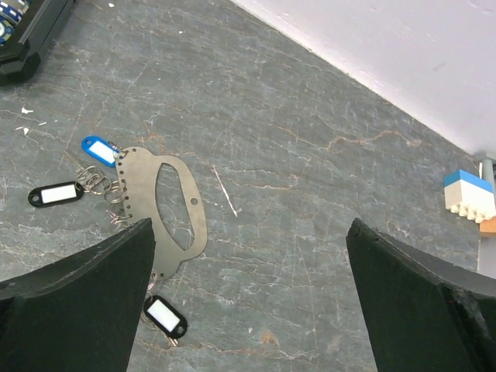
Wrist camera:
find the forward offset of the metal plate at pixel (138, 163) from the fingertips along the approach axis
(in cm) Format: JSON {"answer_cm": 17}
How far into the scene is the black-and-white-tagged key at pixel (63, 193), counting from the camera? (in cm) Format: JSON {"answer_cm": 33}
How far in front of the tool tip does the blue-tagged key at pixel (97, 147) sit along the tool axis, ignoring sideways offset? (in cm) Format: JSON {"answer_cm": 18}
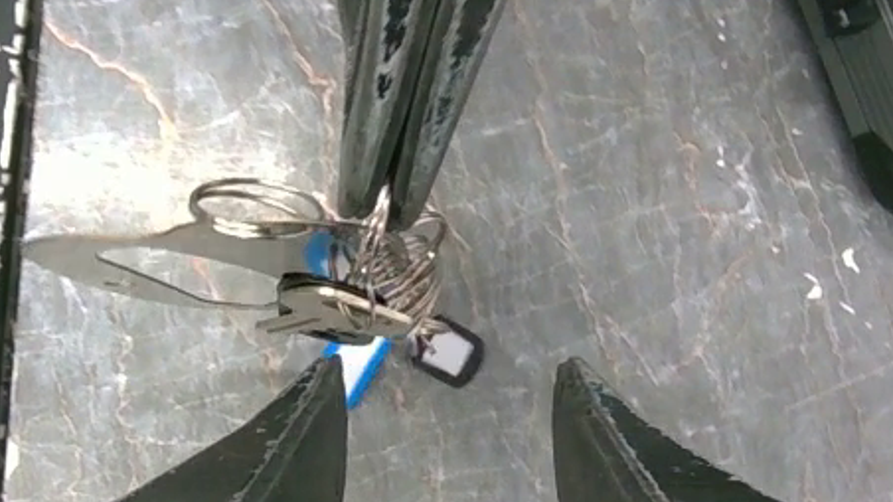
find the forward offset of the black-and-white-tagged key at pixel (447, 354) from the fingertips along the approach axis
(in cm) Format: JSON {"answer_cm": 11}
